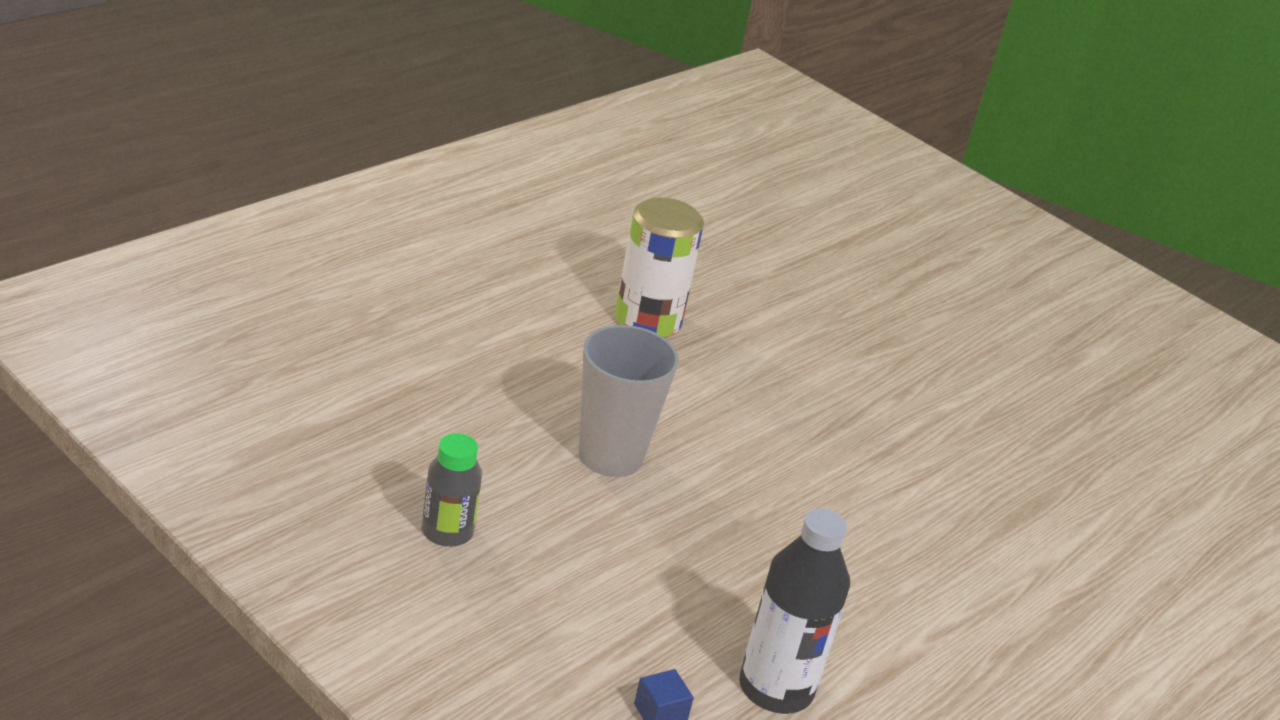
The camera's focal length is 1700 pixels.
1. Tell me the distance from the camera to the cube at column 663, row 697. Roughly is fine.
1.2m
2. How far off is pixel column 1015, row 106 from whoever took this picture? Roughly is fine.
3.8m
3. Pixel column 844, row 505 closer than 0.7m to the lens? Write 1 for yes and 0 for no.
0
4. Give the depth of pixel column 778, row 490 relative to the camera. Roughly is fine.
1.5m
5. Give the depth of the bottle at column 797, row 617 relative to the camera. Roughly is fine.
1.2m
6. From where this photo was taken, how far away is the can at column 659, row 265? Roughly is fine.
1.6m
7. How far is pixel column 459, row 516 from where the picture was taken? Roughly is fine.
1.3m
